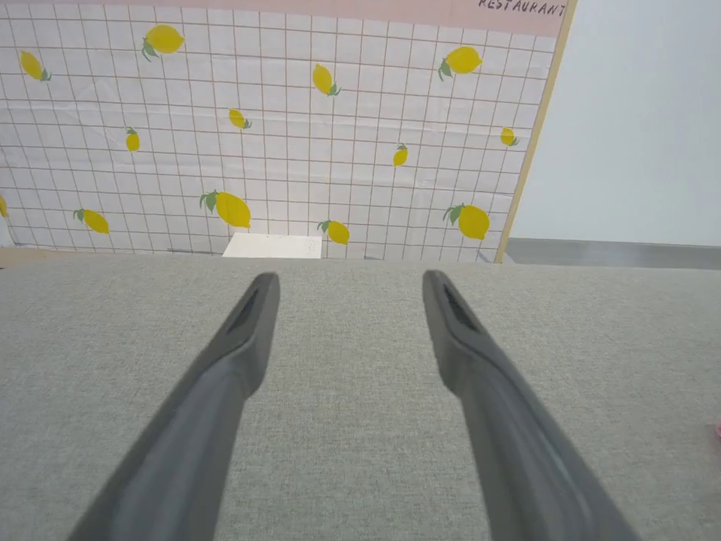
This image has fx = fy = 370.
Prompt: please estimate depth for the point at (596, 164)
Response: 1.056 m

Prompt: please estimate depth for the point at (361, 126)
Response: 0.772 m

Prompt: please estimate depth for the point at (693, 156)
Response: 1.069 m

